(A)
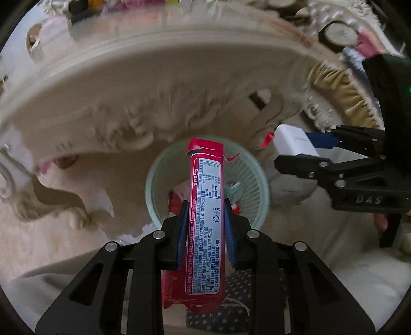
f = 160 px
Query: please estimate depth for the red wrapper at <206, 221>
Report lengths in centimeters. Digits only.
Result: 9.7
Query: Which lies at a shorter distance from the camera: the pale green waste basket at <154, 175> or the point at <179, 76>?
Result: point at <179, 76>
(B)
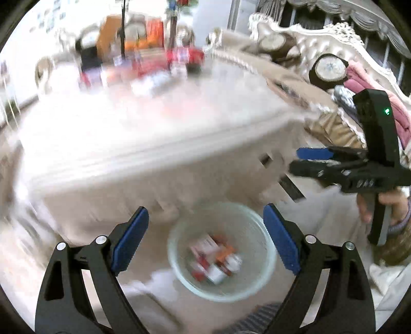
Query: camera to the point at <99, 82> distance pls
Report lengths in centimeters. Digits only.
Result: 28.6
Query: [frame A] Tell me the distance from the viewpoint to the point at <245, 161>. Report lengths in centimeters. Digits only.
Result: 35.6
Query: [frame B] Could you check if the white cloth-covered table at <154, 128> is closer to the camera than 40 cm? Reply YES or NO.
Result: YES
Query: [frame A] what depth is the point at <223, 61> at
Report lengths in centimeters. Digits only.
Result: 18.1
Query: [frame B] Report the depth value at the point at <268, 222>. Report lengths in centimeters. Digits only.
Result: 10.1
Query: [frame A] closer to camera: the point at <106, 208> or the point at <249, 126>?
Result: point at <106, 208>
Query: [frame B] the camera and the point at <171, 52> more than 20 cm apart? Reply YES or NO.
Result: YES
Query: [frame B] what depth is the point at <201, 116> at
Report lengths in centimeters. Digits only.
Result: 19.2
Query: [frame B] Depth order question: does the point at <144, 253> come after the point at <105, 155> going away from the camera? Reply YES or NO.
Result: YES
